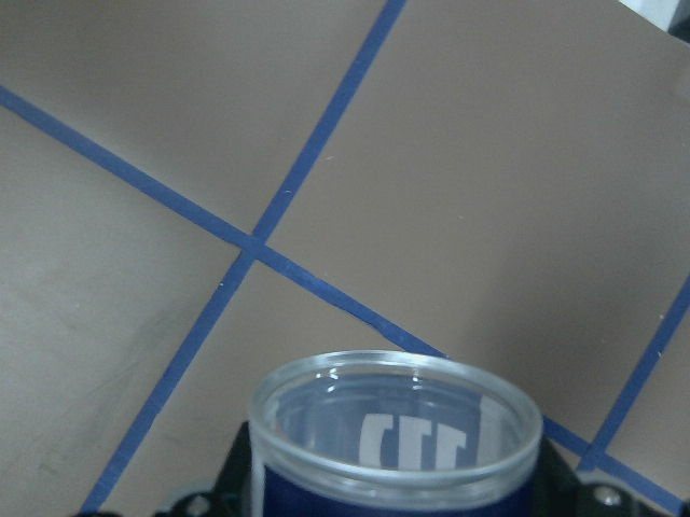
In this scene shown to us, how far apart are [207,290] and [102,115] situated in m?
0.115

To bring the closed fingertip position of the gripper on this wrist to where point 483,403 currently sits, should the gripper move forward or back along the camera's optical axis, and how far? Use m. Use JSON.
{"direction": "forward", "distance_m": 0.059}

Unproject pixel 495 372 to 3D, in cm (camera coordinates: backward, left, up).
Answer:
(-29.7, -8.8, -6.7)

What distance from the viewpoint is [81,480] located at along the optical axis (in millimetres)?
287

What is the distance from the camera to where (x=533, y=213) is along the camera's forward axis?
295 mm

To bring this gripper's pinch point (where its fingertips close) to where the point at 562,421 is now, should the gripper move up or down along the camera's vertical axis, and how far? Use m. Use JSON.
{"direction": "down", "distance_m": 0.039}

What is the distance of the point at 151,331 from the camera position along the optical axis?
28.8 cm

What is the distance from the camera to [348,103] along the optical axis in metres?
0.289

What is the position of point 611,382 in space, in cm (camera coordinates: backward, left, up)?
(-29.9, -15.9, -7.4)

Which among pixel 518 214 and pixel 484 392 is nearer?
pixel 484 392

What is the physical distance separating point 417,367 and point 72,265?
20.2 centimetres

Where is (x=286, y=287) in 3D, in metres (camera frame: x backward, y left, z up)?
(-0.290, 0.035, -0.016)

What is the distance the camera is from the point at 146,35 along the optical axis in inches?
11.16

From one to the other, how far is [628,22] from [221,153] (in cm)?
25.1

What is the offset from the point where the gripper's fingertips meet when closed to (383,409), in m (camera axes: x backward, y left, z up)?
(-0.049, -0.003, -0.005)

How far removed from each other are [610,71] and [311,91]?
0.581ft

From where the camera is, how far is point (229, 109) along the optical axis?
286 mm

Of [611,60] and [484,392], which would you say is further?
[611,60]

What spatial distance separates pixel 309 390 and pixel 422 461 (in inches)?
2.16

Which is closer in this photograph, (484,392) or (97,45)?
(484,392)

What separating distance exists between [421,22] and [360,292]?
161 millimetres

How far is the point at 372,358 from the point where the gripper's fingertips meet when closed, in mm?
126

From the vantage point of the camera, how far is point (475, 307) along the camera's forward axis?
0.295 metres

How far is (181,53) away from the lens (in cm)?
28.5

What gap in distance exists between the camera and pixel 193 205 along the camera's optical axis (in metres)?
0.287
